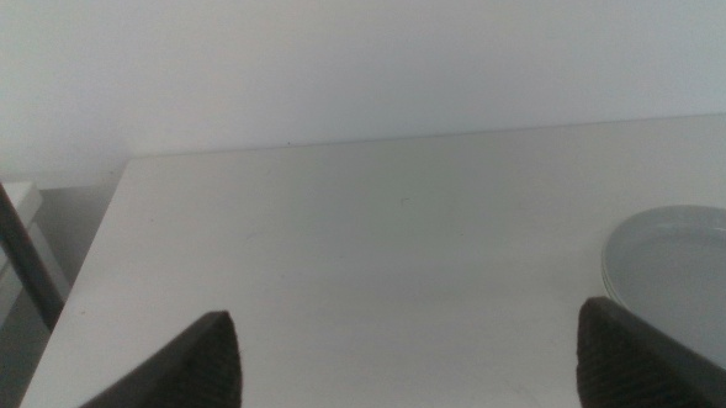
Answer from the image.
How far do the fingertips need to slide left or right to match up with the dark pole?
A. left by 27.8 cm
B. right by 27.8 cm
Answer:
A
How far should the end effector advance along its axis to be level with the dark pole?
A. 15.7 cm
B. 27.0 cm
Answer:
B
